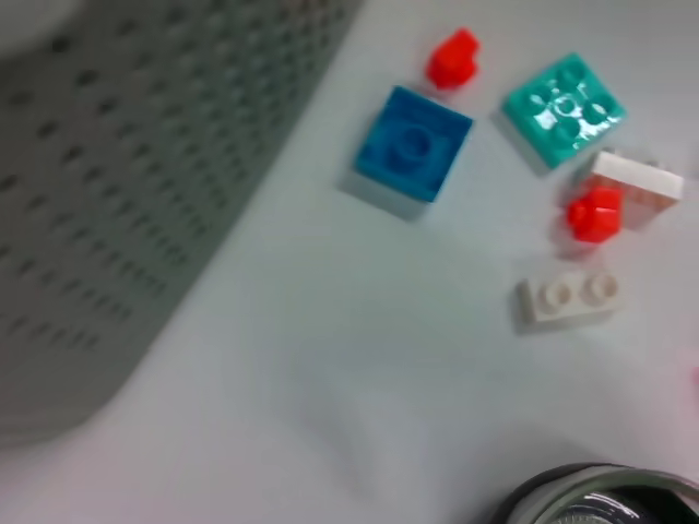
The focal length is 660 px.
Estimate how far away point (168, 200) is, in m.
0.163
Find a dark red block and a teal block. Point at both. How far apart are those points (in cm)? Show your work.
Dark red block: pixel (452, 64), depth ~ 24.0 cm
Teal block: pixel (564, 109), depth ~ 24.2 cm
Offset across the image ~ 4.3 cm
Depth offset = 24.2 - 24.0 = 0.2 cm
Total distance = sqrt(offset across the image**2 + depth offset**2) = sqrt(4.3**2 + 0.2**2) = 4.3 cm
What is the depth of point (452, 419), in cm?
22.6
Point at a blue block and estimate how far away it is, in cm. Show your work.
Location: (416, 137)
Edges: (391, 187), (433, 103)
Apparent size = sqrt((433 - 391)**2 + (187 - 103)**2) = 94 px
Physical size ~ 3.4 cm
Depth = focal length * physical size / apparent size = 660 * 3.4 / 94 = 23.9 cm
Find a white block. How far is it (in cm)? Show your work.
Location: (573, 294)
Edges: (523, 302), (619, 287)
Apparent size = sqrt((619 - 523)**2 + (302 - 287)**2) = 97 px
Physical size ~ 3.2 cm
Depth = focal length * physical size / apparent size = 660 * 3.2 / 97 = 21.8 cm
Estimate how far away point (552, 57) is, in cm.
25.7
